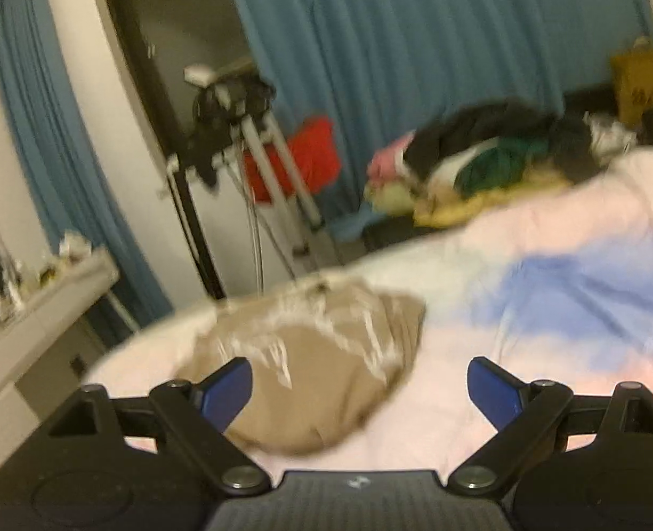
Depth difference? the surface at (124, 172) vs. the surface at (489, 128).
0.663 m

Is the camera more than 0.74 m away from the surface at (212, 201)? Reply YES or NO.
YES

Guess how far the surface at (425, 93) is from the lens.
1.344 m

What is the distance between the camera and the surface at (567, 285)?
0.351 m

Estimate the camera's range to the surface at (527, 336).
0.321 m

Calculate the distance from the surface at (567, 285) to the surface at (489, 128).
0.795 m

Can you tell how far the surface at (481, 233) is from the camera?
0.514 m

